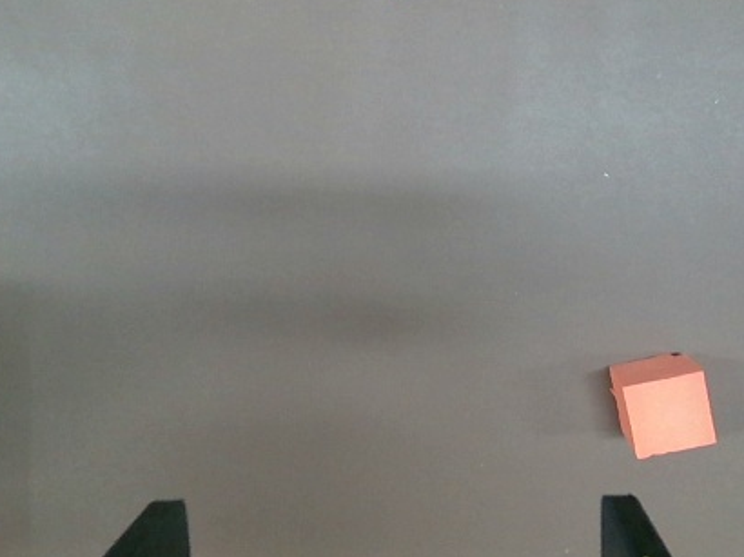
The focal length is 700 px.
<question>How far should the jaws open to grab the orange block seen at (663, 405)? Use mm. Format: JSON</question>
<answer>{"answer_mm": 69}</answer>
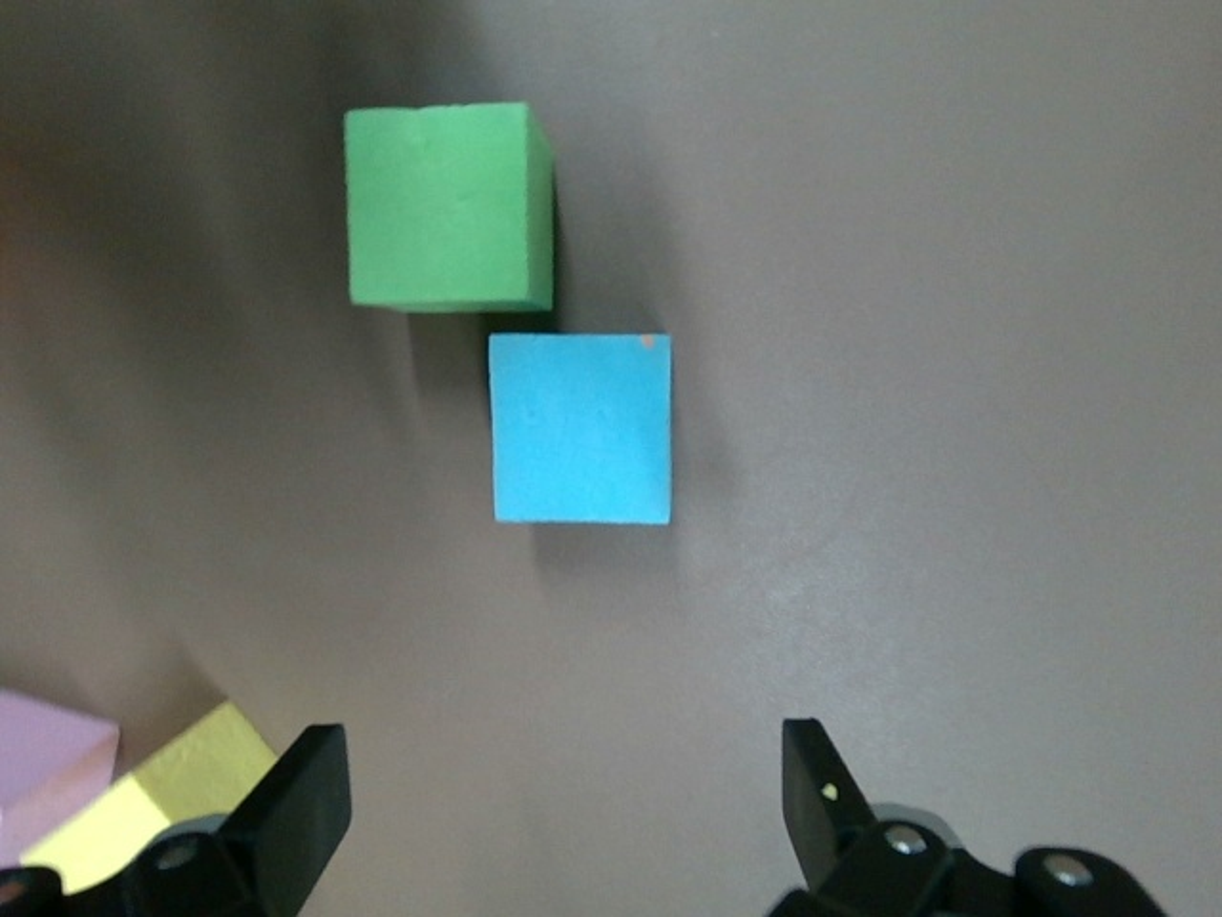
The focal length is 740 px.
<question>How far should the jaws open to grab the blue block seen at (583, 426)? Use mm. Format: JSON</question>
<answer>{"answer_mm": 59}</answer>
